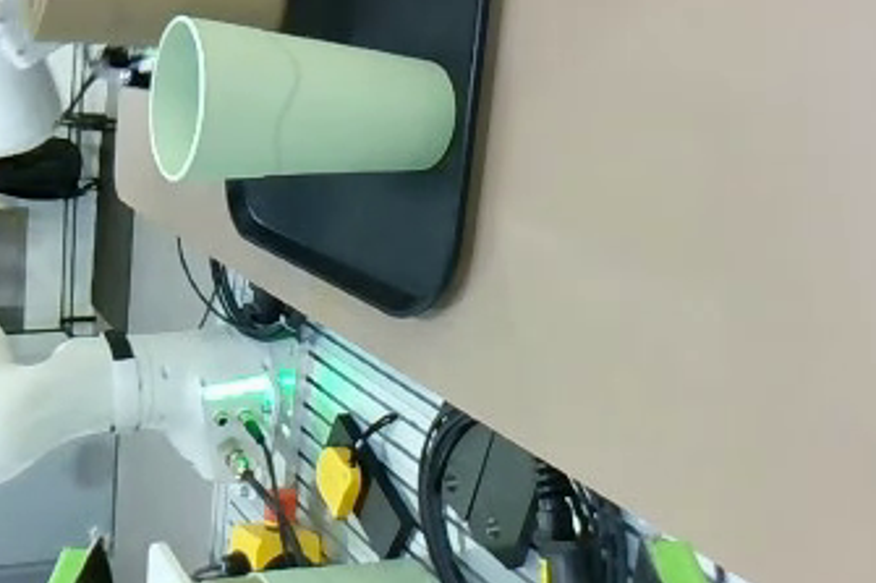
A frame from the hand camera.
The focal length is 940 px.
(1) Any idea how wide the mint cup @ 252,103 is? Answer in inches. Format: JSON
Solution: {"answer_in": 2.9}
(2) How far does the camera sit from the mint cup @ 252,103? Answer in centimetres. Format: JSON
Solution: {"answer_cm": 45.9}
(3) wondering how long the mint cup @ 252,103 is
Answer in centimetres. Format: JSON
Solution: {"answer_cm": 17.3}
